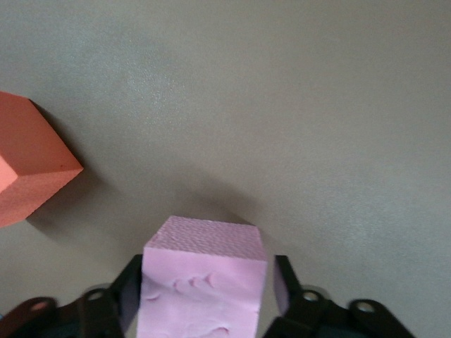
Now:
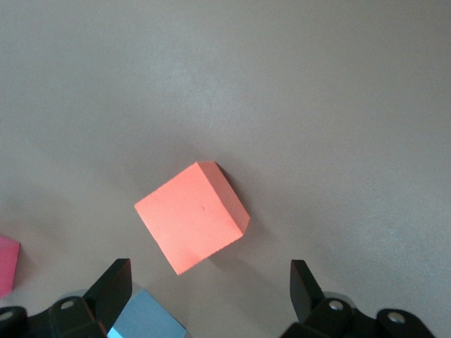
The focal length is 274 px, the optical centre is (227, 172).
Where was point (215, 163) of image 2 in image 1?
[30, 100]
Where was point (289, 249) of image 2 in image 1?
[138, 204]
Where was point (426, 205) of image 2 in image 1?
[295, 129]
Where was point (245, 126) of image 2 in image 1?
[61, 46]
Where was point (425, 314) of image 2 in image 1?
[306, 262]
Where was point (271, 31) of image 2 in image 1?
out of view
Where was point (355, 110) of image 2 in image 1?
[198, 14]
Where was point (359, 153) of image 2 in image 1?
[209, 69]
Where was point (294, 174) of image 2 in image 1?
[133, 105]
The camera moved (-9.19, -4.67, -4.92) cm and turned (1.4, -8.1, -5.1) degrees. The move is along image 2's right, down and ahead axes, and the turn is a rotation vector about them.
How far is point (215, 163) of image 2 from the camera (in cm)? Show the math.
Same point in image 1: (30, 100)
Lens distortion: small
Corrected for the turn = (30, 100) rotated by (-1.4, 8.1, 5.1) degrees = (91, 99)
Shift in x = 91 - 215 = -124 px
Pixels from centre = 91 - 227 = -136 px
Depth = (focal length × move right - pixels from centre × move ahead) / shift = (274 × (-9.19) - (-136) × (-4.92)) / (-124) = (-2518.06 - 669.12) / (-124) = -3187.18 / (-124) = 25.7 cm
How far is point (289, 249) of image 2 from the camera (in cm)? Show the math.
Same point in image 1: (138, 204)
Lens distortion: small
Corrected for the turn = (138, 204) rotated by (-1.4, 8.1, 5.1) degrees = (176, 203)
Shift in x = 176 - 289 = -113 px
Pixels from centre = 176 - 227 = -51 px
Depth = (focal length × move right - pixels from centre × move ahead) / shift = (274 × (-9.19) - (-51) × (-4.92)) / (-113) = (-2518.06 - 250.92) / (-113) = -2768.98 / (-113) = 24.5 cm
